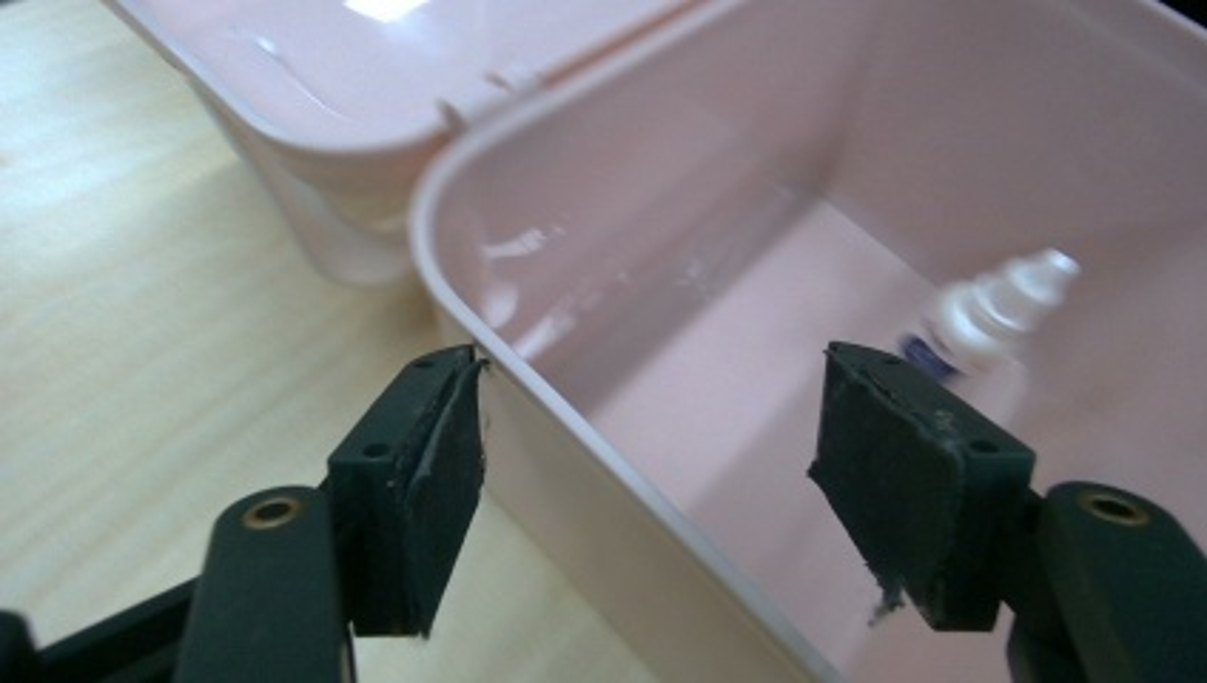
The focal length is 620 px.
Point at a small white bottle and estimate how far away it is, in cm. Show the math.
Location: (986, 308)
Opposite edges: (961, 282), (1021, 338)
Size in the image = sqrt((1021 - 961)^2 + (338 - 282)^2) = 82 px
Real size: about 2.6 cm
Depth = focal length * real size / size in the image = 620 * 2.6 / 82 = 19.7 cm
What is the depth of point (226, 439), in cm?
20.6
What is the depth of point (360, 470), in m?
0.066
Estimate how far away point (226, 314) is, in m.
0.226
